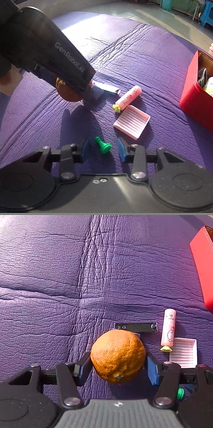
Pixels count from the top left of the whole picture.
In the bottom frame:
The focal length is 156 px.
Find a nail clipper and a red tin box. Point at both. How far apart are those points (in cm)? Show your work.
Nail clipper: at (135, 327), depth ≈ 20.3 cm
Red tin box: at (203, 273), depth ≈ 25.8 cm
Difference across the image ≈ 17.1 cm
Depth difference = 25.8 - 20.3 = 5.5 cm
Distance = sqrt(difference across the image^2 + depth difference^2) = sqrt(17.1^2 + 5.5^2) = 18.0 cm
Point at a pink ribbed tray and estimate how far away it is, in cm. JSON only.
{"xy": [183, 352], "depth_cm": 20.3}
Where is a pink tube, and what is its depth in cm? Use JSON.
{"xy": [168, 329], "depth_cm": 20.1}
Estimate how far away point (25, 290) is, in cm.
20.0
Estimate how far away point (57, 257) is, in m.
0.226
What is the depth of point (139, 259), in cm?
25.5
